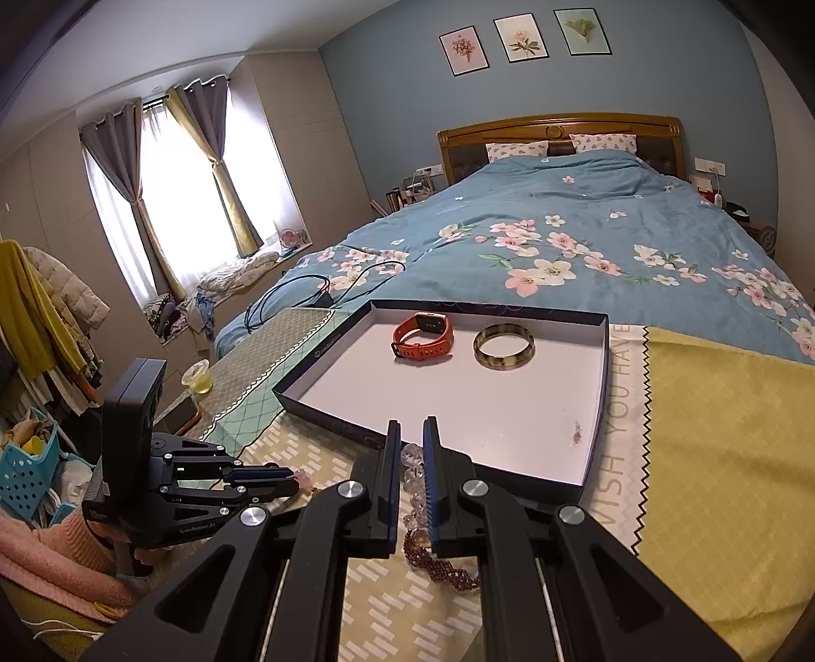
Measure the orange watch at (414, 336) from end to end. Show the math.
Actual size: about 7.0 cm
Edge pixels: (392, 336), (453, 336)
Apparent size = 453 - 392 = 61 px
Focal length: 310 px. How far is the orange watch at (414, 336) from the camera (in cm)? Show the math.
Depth = focal length * actual size / apparent size = 310 * 7.0 / 61 = 35.6 cm
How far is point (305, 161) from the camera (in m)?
2.175
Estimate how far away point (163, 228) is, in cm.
168.4
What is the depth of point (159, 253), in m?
1.661
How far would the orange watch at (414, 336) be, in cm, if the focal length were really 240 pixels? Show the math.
Depth = focal length * actual size / apparent size = 240 * 7.0 / 61 = 27.5 cm
